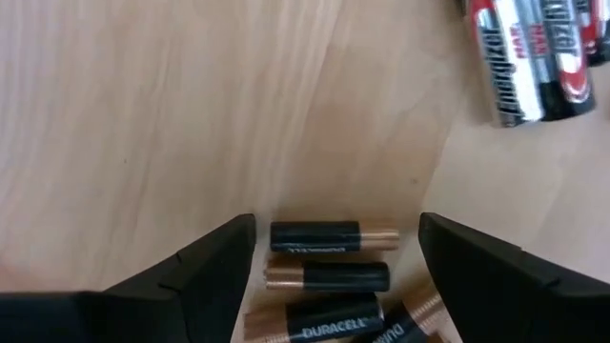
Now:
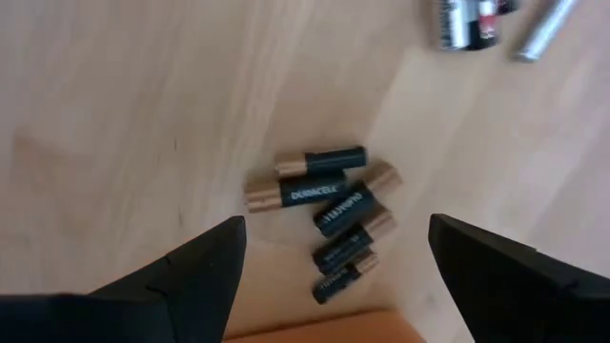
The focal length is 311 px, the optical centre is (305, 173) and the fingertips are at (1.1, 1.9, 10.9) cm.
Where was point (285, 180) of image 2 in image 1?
[294, 310]
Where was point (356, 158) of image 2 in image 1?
[378, 277]
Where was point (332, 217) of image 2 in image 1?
out of view
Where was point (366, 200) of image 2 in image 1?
[410, 335]
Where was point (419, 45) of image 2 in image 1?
[468, 122]
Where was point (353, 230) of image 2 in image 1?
out of view
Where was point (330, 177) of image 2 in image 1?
[354, 306]
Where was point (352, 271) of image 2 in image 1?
out of view
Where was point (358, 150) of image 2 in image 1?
[379, 266]
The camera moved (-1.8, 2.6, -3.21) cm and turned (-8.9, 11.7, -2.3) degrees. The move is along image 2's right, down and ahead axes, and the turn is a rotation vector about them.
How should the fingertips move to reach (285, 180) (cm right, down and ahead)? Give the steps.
Same point in image 1: (294, 310)
Lens distortion: small
With the camera's turn undone = (294, 310) rotated by (8.9, -11.7, 2.3) degrees = (227, 257)
Shift in y = 257 - 180 = 77 px
Pixels from centre = 257 - 173 = 84 px
Depth = (focal length · move down - pixels from centre · move ahead) / shift = (311 · 2.6 - 84 · (-3.21)) / 77 = (808.6 - (-269.64)) / 77 = 1078.24 / 77 = 14.0 cm
Right of the camera = (x - centre x) · depth / focal length = (285 - 305) · 14.0 / 311 = -0.9 cm
Down from the camera = (y - centre y) · depth / focal length = (180 - 173) · 14.0 / 311 = 0.3 cm
Offset = (right, down, depth) - fingertips = (-0.9, 0.3, 14.0) - (1.1, 1.9, 10.9) = (-2.0, -1.6, 3.1) cm
Between the fingers? no
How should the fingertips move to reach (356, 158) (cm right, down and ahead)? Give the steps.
Same point in image 1: (378, 277)
Lens distortion: small
With the camera's turn undone = (378, 277) rotated by (8.9, -11.7, 2.3) degrees = (309, 225)
Shift in y = 225 - 158 = 67 px
Pixels from centre = 225 - 173 = 52 px
Depth = (focal length · move down - pixels from centre · move ahead) / shift = (311 · 2.6 - 52 · (-3.21)) / 67 = (808.6 - (-166.92)) / 67 = 975.52 / 67 = 14.6 cm
Right of the camera = (x - centre x) · depth / focal length = (356 - 305) · 14.6 / 311 = 2.4 cm
Down from the camera = (y - centre y) · depth / focal length = (158 - 173) · 14.6 / 311 = -0.7 cm
Offset = (right, down, depth) - fingertips = (2.4, -0.7, 14.6) - (1.1, 1.9, 10.9) = (1.3, -2.6, 3.7) cm
Between the fingers? no
